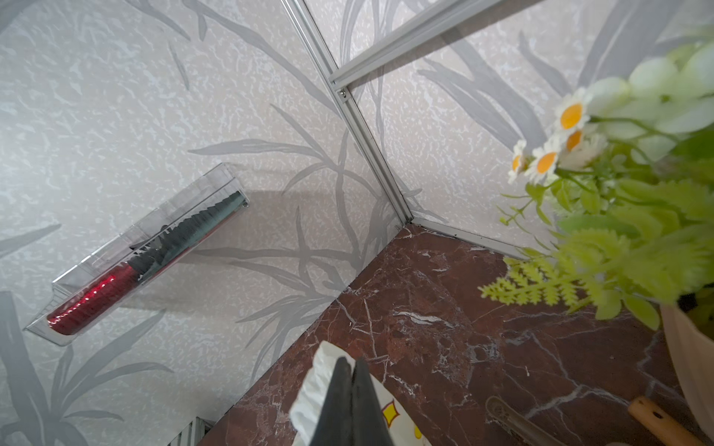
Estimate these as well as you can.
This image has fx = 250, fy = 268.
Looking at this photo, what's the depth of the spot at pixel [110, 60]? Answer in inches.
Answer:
16.4 in
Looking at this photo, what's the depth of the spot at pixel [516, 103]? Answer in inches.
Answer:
12.9 in
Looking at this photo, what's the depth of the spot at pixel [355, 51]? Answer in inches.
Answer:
19.0 in
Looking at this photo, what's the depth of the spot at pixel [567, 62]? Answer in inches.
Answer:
10.4 in
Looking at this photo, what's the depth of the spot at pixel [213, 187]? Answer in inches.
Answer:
18.9 in
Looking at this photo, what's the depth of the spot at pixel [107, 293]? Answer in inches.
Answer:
15.5 in
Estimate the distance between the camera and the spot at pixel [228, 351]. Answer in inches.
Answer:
24.1 in
